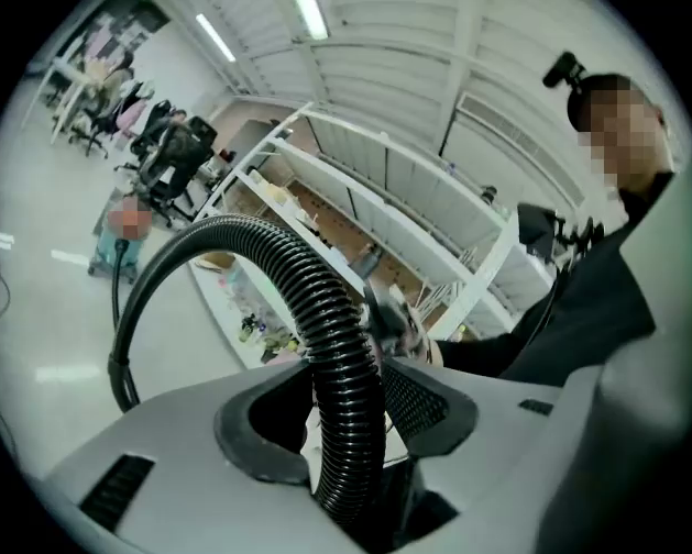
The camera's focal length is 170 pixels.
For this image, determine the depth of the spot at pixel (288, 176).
Somewhere near 1899 mm.
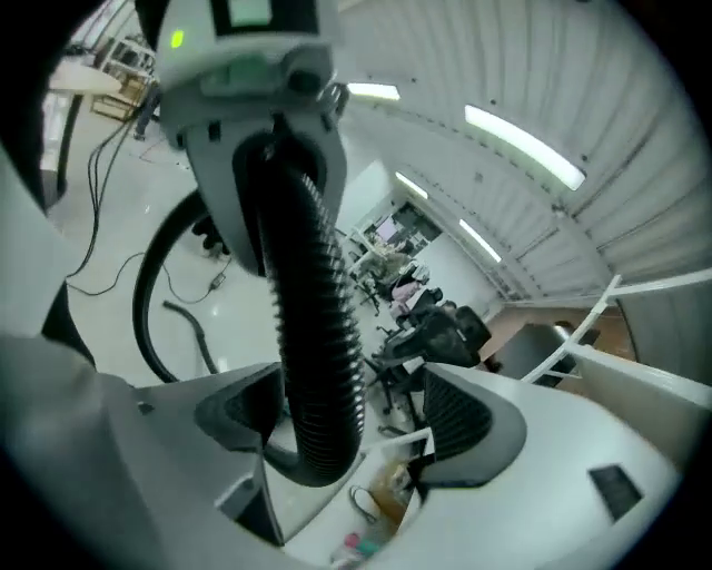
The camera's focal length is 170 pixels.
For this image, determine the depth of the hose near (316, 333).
Somewhere near 74 mm.
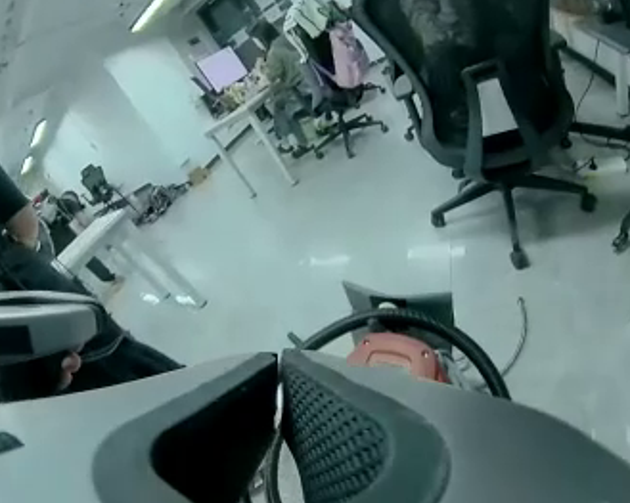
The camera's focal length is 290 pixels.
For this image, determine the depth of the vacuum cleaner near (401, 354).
Somewhere near 537 mm.
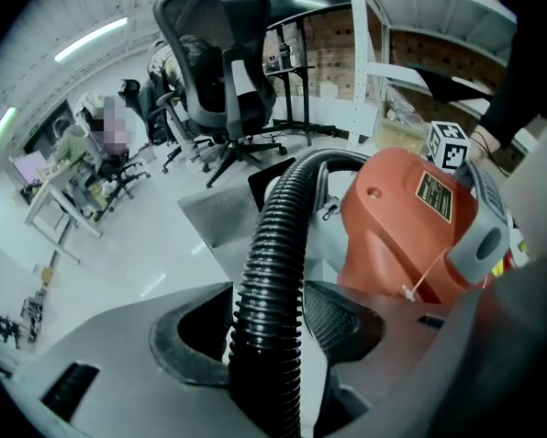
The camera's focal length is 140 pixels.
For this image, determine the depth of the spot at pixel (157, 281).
Somewhere near 529 mm.
